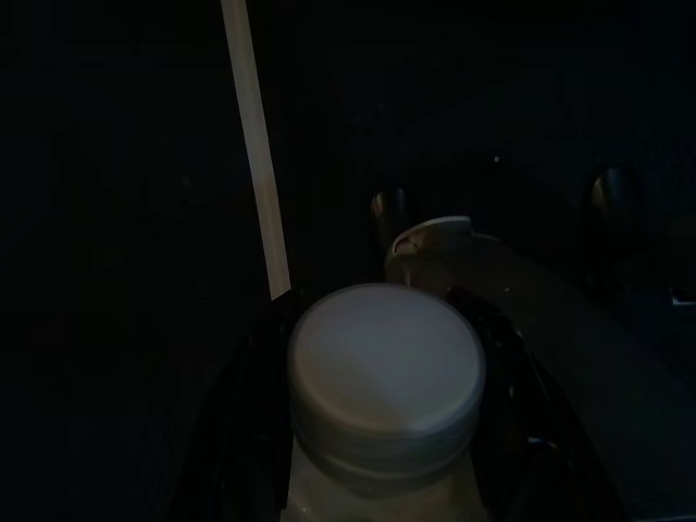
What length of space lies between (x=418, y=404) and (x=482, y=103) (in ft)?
1.897

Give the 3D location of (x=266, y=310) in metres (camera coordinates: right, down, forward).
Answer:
(-0.017, 0.011, 0.090)

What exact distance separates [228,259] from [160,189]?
126mm

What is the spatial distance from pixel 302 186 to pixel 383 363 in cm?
52.8

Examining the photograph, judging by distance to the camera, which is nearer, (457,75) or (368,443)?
(368,443)

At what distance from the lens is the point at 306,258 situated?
59.7cm

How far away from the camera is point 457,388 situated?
73mm

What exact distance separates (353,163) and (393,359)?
529mm

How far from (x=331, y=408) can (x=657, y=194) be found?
26.58 inches

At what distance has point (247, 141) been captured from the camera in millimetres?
575

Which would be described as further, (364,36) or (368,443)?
(364,36)

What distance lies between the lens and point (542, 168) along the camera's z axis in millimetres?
588

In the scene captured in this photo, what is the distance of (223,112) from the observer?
568mm

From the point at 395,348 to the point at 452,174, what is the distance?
1.790ft

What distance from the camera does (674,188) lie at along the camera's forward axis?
1.929 feet

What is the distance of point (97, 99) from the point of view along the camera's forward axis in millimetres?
555

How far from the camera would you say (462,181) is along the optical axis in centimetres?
59.2

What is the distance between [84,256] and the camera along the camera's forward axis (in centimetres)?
58.4

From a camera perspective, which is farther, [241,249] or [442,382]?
[241,249]

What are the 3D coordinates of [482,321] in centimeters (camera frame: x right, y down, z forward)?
(2.6, 1.3, 8.7)

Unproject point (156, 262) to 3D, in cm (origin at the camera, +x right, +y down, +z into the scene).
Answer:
(-26.1, 0.7, 59.3)
